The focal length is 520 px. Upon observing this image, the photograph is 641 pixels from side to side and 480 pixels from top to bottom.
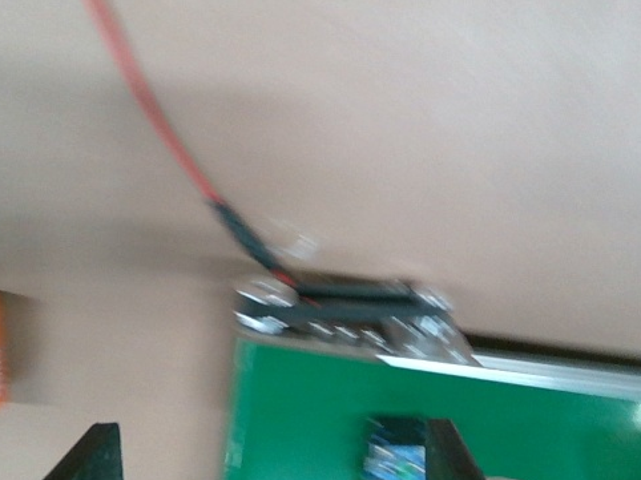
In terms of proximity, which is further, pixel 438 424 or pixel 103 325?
pixel 103 325

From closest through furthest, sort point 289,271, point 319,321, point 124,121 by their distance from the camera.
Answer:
point 319,321 → point 124,121 → point 289,271

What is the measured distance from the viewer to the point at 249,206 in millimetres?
322

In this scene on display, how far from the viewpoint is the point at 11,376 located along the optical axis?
358mm

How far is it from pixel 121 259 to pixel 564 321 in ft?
0.980

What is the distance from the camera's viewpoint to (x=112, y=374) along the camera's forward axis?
0.359 m

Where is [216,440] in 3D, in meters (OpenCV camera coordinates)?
(-0.077, 0.148, 0.378)

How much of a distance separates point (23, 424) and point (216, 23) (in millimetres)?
314

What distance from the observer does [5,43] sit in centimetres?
28.7

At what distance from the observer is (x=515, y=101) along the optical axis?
30.6 cm

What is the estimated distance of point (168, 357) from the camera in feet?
1.164

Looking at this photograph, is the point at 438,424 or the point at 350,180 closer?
the point at 438,424

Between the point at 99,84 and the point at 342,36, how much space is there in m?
0.144

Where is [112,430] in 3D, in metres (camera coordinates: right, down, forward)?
(-0.059, 0.054, 0.143)

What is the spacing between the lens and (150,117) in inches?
11.93

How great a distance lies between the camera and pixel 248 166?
0.314m

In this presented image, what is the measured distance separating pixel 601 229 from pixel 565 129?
0.233 feet

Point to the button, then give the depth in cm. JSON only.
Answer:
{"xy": [396, 478], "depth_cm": 30.2}
